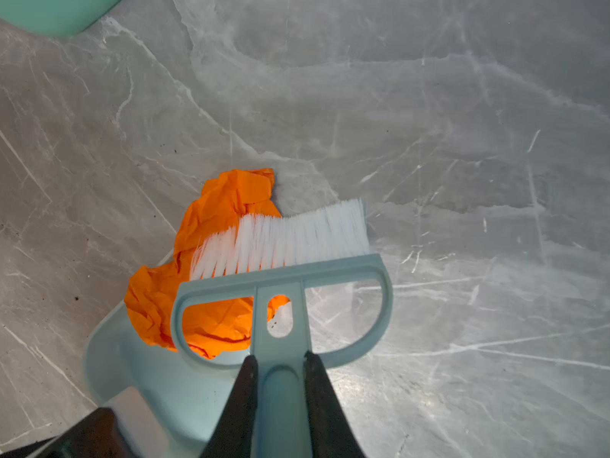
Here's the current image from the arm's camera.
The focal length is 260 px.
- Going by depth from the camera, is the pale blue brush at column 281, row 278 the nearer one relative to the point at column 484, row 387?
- Yep
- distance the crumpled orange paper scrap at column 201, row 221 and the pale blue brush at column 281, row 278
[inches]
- approx 2.8 in
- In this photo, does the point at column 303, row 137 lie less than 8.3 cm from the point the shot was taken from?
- Nope
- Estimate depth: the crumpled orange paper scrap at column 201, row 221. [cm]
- 15.6 cm or so.
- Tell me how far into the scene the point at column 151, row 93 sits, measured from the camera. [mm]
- 173 mm, roughly.
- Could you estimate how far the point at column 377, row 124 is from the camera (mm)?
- It's 157 mm away.
